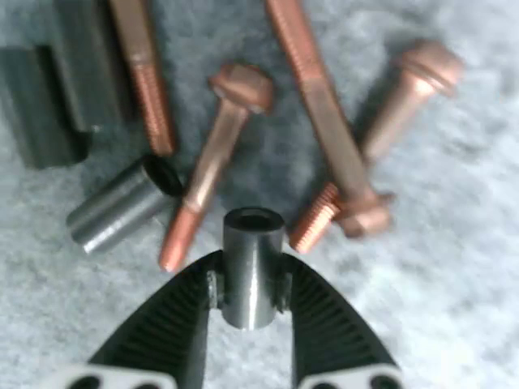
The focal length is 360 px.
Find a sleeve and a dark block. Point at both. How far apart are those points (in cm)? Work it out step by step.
Sleeve: pixel (253, 259), depth ≈ 10.6 cm
Dark block: pixel (45, 106), depth ≈ 10.2 cm
Offset in the image plane ≈ 7.2 cm
Depth offset = 10.6 − 10.2 = 0.4 cm
Distance = √(offset in the image plane² + depth offset²) = √(7.2² + 0.4²) = 7.2 cm
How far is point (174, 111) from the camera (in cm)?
11.4
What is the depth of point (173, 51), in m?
0.11
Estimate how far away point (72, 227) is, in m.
0.12
